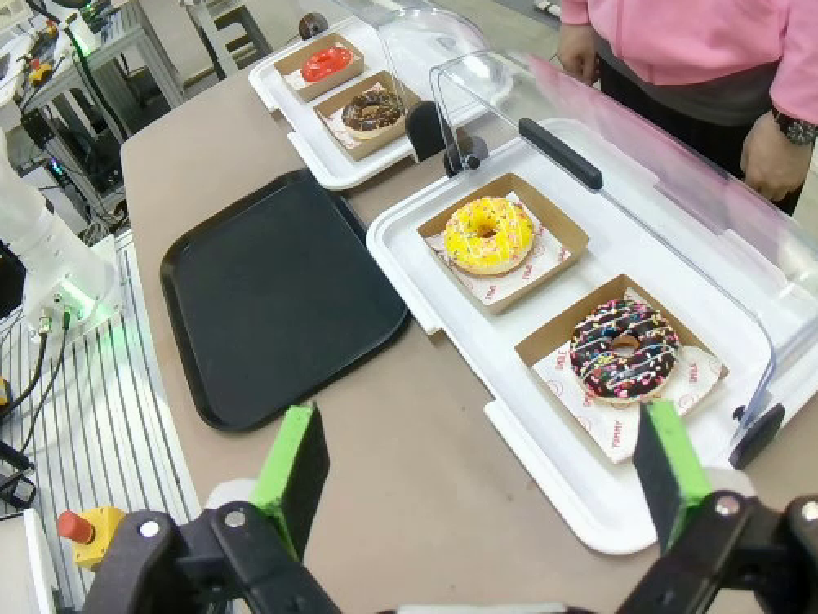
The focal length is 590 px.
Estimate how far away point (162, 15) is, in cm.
343.4
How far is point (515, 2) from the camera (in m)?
2.724
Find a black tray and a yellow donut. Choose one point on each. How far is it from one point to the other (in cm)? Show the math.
Black tray: at (281, 299), depth ≈ 66.2 cm
Yellow donut: at (487, 239), depth ≈ 61.5 cm
Difference in the image plane ≈ 24.6 cm
Depth difference = 66.2 − 61.5 = 4.7 cm
Distance = √(difference in the image plane² + depth difference²) = √(24.6² + 4.7²) = 25.0 cm
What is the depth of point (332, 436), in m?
0.529
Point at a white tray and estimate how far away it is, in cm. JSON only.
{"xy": [596, 492], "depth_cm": 43.2}
